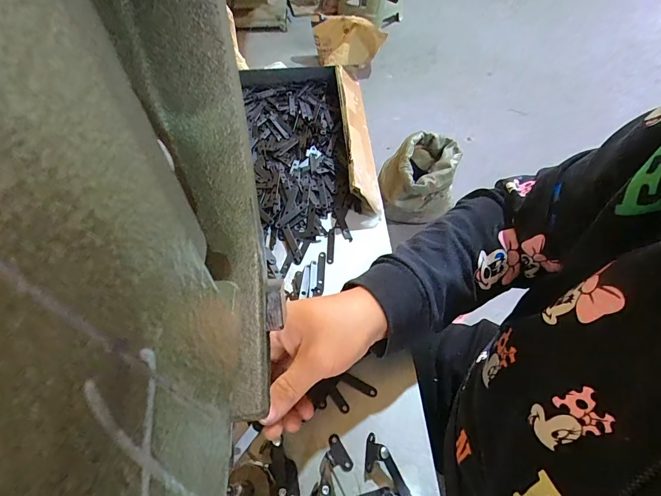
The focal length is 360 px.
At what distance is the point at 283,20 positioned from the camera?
2460 millimetres

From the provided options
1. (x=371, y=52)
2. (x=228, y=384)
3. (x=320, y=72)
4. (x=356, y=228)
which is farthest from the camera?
(x=371, y=52)

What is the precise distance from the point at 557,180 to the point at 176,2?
312 mm

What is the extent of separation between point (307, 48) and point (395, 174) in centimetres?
141.1

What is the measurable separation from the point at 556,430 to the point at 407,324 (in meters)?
0.12

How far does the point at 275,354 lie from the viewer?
0.894 feet

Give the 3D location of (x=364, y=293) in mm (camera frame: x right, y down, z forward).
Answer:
(27, 37, 291)

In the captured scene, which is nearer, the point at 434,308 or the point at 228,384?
the point at 228,384

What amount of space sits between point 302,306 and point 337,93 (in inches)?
16.70

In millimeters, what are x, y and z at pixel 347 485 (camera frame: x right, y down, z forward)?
(14, 192, 294)

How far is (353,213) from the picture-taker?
0.47 meters

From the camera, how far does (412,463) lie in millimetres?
302

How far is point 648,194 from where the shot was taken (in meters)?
0.22

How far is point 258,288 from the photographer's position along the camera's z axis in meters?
0.16

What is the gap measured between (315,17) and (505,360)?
8.119 feet

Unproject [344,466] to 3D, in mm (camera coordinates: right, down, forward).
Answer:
(12, 181, 302)

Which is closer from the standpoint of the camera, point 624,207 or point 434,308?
point 624,207

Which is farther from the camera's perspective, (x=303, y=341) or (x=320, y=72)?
(x=320, y=72)

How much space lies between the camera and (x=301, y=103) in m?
0.60

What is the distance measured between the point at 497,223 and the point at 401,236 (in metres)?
1.25

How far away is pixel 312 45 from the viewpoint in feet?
7.27

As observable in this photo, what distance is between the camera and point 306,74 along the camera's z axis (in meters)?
0.63

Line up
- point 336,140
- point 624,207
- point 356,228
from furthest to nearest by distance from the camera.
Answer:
1. point 336,140
2. point 356,228
3. point 624,207
